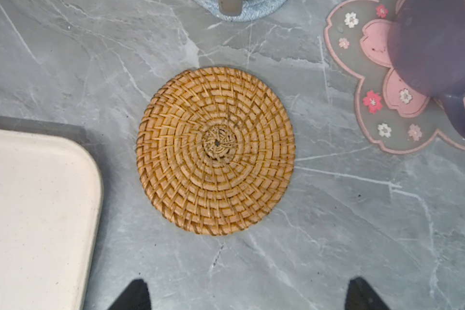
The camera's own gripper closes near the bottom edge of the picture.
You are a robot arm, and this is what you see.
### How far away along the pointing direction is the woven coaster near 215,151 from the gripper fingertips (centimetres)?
About 12.4 centimeters.

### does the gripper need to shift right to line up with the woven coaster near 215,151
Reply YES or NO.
NO

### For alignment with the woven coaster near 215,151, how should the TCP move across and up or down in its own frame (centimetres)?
1.9 centimeters left; 3.5 centimeters down.

